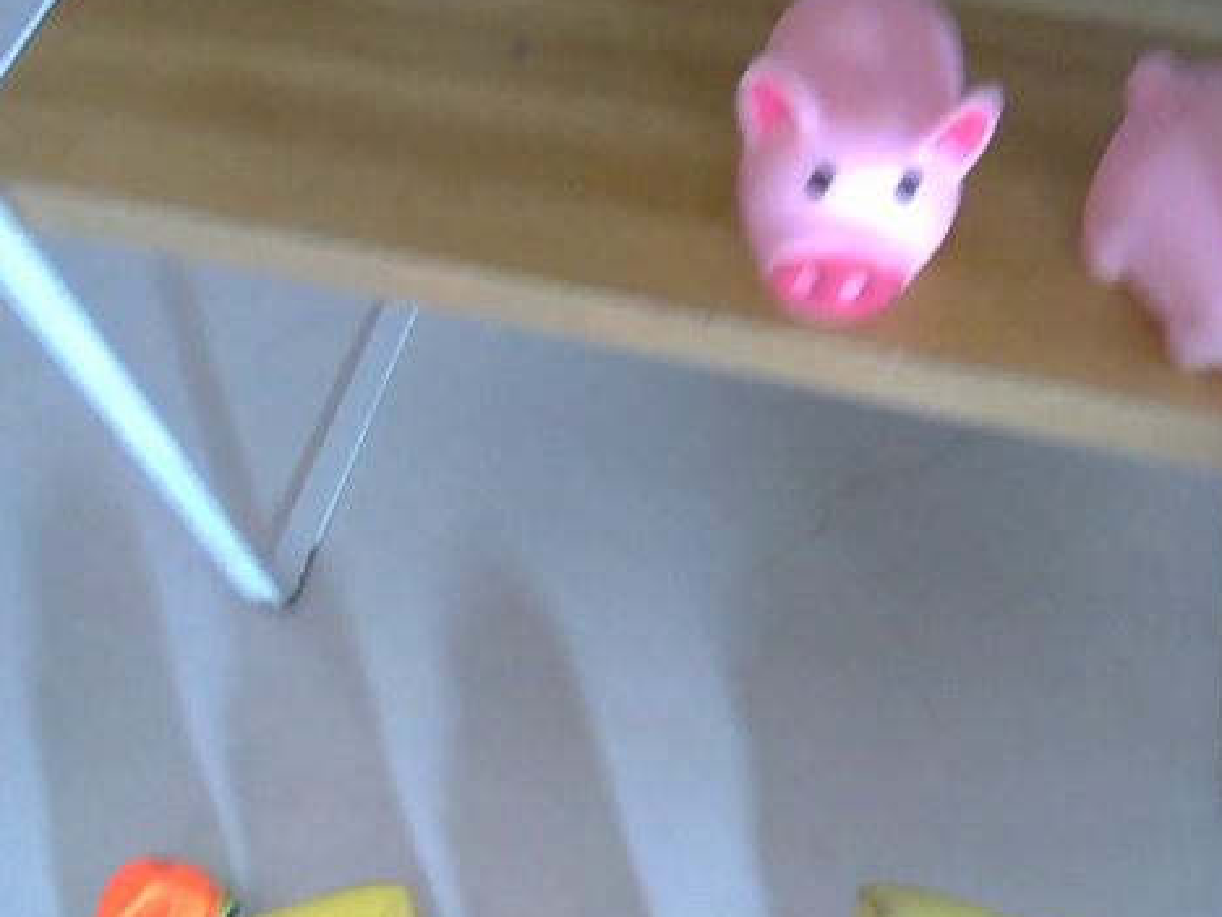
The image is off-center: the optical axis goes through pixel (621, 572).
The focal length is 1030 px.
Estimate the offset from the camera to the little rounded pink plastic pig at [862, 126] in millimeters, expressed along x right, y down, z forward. (31, -57, 132)
